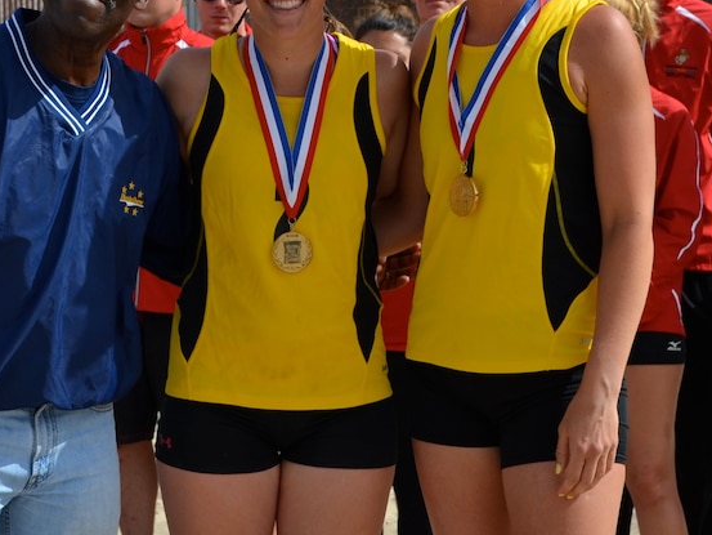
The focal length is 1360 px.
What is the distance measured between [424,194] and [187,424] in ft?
2.38

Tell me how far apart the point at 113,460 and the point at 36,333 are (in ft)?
1.29

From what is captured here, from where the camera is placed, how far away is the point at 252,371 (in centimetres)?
282

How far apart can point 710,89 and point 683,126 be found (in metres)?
0.61

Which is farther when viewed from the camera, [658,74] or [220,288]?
[658,74]

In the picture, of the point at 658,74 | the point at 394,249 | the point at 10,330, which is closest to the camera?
the point at 10,330

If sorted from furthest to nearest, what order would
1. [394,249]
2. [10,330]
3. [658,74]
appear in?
[658,74] → [394,249] → [10,330]

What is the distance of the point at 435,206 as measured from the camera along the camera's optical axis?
9.40 feet

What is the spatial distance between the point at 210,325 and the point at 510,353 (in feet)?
2.04

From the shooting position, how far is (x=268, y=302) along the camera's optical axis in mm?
2813

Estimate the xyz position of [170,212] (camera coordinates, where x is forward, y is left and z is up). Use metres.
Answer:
(2.89, 0.40, 0.12)

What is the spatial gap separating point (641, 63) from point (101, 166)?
110 cm

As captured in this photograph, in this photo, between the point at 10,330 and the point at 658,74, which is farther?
the point at 658,74

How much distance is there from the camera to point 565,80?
2755mm

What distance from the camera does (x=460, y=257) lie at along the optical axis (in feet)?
9.22

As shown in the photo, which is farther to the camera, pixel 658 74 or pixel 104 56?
pixel 658 74

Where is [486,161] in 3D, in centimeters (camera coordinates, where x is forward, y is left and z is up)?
(278, -26, 21)

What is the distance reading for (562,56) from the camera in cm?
276

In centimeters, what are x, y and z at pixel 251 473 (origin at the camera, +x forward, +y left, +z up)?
(284, 22, -43)

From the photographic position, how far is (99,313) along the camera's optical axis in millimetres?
2707

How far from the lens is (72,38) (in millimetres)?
2639

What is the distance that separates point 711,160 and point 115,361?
2.46m

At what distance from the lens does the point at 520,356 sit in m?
2.78
